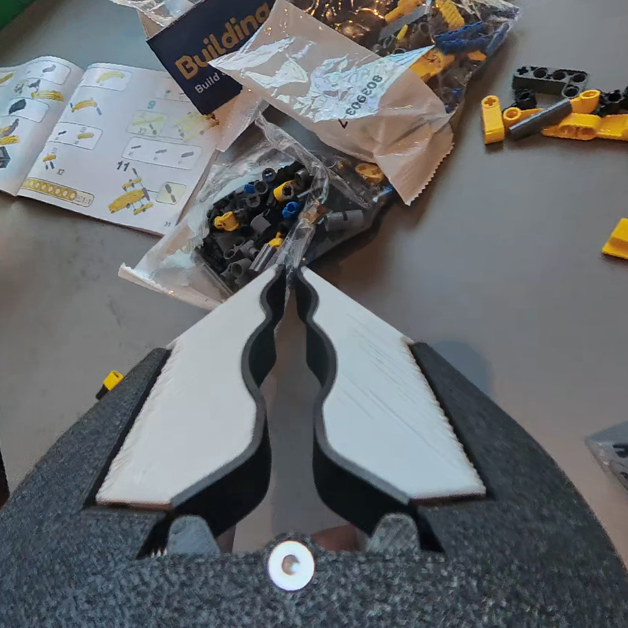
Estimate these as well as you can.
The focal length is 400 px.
| measured depth of pixel [104, 5] | 37.0 cm |
| depth at pixel [530, 354] | 16.4 cm |
| closer one (the small plastic bag at [256, 232], pixel [242, 365]) | pixel [242, 365] |
| depth reading for pixel [371, 342] | 9.9 cm |
| more remote of pixel [344, 169] and pixel [192, 379] | pixel [344, 169] |
| camera-to-pixel [608, 433] distance | 14.8 cm |
